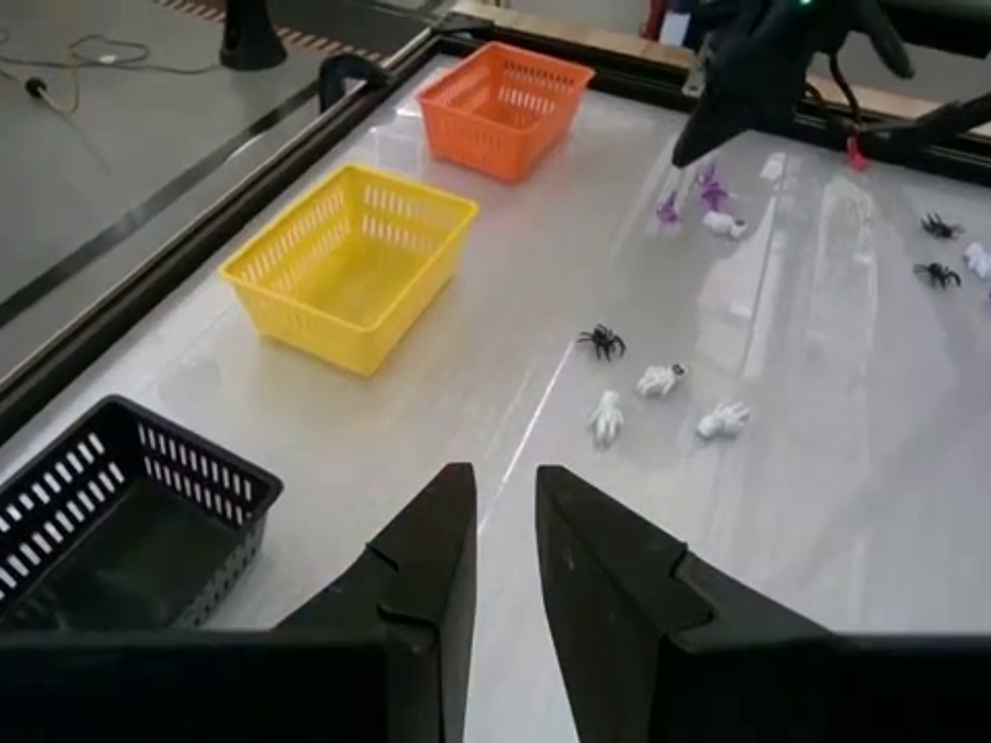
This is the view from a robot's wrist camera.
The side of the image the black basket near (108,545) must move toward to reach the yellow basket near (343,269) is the right.
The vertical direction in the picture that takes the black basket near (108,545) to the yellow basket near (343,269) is up.
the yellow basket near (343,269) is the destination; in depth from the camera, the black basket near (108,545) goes farther
